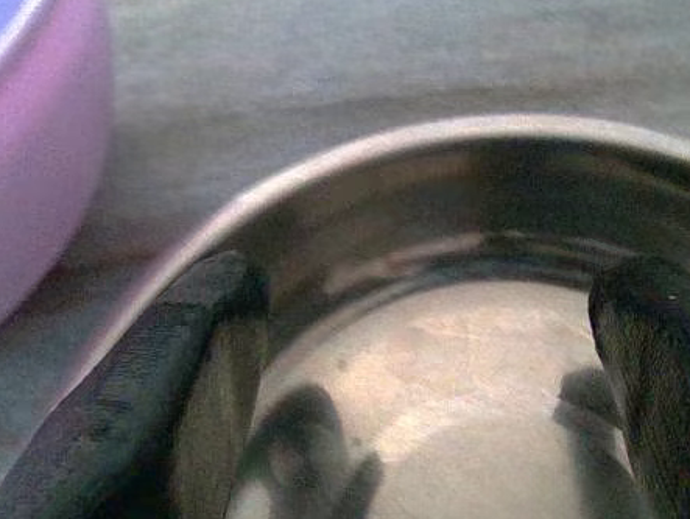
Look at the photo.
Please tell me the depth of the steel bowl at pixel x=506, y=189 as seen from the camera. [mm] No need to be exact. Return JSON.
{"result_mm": 121}
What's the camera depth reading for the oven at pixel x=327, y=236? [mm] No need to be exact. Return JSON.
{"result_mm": null}
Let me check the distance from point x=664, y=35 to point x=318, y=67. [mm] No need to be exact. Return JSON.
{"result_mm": 81}
